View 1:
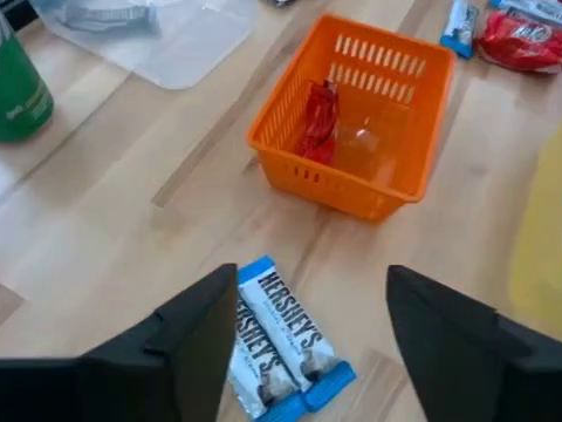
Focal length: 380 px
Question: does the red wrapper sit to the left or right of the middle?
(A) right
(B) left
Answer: A

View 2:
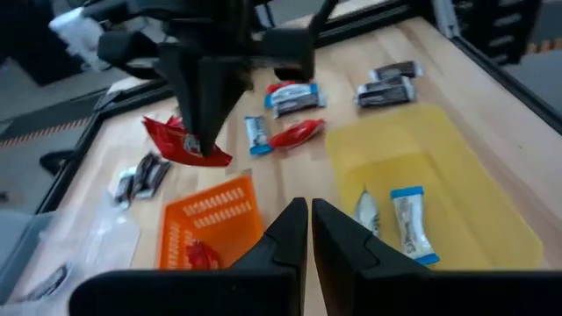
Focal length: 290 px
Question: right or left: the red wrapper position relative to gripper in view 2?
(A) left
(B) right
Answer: A

